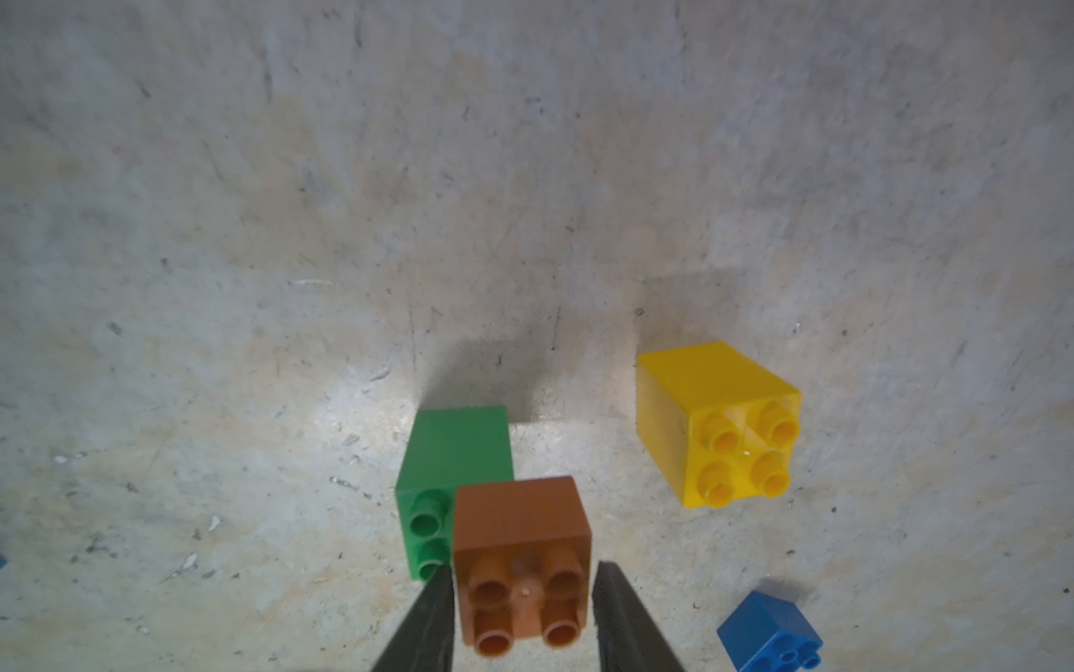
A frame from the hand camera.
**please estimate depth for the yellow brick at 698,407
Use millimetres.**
Around 102 millimetres.

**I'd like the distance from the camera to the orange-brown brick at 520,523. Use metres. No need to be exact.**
Around 0.09 metres.

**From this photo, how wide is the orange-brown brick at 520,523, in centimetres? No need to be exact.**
Around 3 centimetres.

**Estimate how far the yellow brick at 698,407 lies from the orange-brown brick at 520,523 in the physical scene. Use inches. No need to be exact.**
Around 2 inches.

